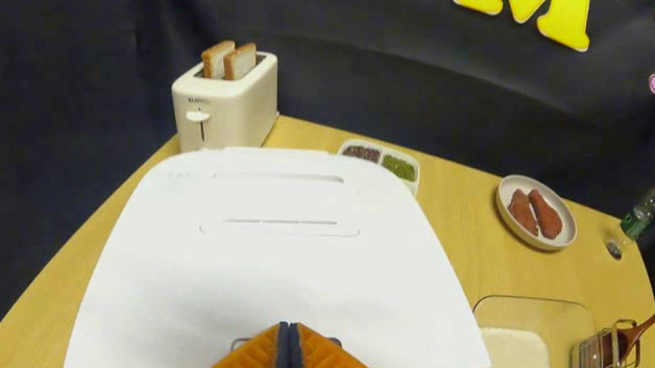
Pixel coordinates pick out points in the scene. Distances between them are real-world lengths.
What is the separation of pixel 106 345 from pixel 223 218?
12.1 centimetres

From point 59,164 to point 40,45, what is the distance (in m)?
0.312

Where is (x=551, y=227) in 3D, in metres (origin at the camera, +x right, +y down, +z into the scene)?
(0.415, 0.087, 0.508)

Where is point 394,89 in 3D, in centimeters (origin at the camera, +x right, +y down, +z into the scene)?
(14.5, -22.9, 67.3)

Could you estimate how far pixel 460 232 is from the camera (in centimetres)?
48.9

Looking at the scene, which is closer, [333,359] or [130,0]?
[333,359]

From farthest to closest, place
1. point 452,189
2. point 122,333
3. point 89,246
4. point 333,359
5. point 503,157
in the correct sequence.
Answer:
point 503,157 > point 452,189 > point 89,246 > point 122,333 > point 333,359

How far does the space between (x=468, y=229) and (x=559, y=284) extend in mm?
199

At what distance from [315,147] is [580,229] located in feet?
1.963

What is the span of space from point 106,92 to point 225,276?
685 mm

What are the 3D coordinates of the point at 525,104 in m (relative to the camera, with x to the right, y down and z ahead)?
(0.444, -0.201, 0.629)

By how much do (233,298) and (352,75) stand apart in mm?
607

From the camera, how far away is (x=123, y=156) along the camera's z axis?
28.83 inches

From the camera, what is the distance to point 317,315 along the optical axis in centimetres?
16.7

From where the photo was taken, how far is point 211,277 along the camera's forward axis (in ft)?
0.575

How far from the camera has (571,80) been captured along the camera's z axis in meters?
0.566

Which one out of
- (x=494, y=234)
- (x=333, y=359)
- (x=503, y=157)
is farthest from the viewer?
(x=503, y=157)

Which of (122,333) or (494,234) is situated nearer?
(122,333)

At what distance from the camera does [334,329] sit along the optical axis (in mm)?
161

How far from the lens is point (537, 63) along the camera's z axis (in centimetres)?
56.6

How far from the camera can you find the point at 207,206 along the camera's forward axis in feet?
0.723

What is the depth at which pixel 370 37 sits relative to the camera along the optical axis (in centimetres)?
60.8

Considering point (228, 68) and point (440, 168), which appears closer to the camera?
point (228, 68)
